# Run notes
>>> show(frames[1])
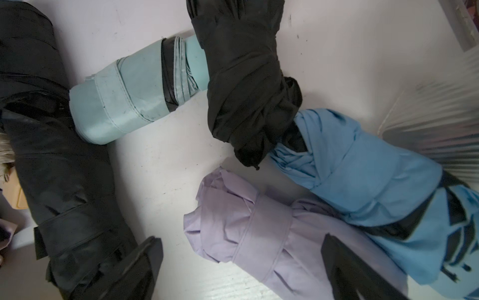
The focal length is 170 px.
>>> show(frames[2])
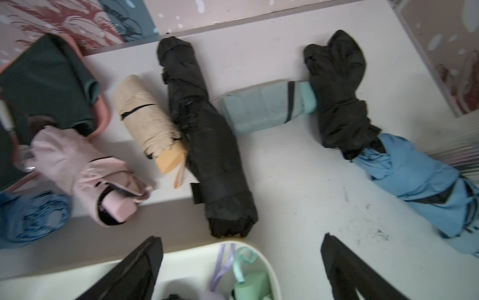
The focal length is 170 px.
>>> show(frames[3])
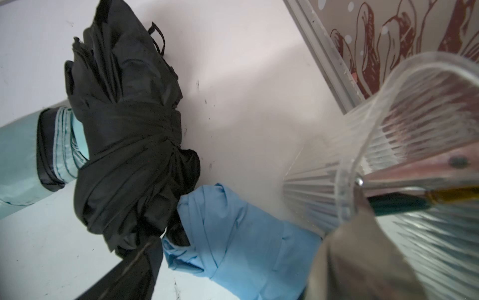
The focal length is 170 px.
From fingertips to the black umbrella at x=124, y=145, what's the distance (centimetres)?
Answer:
10 cm.
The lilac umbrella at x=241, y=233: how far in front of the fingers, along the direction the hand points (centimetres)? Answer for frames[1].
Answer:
2 cm.
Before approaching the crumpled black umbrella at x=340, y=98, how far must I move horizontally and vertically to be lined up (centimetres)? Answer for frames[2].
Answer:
Right: 14 cm / up: 4 cm.
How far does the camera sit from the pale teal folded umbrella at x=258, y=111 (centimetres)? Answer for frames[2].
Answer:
27 cm.
